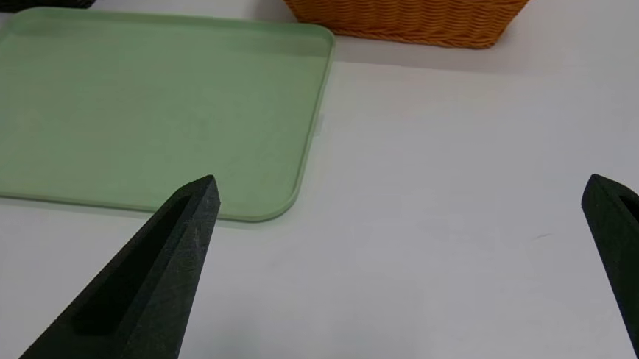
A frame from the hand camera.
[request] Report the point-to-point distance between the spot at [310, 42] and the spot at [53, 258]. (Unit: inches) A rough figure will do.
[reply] 13
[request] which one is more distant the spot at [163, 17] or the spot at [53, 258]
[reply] spot at [163, 17]
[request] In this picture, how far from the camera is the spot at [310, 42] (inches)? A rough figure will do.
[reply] 22
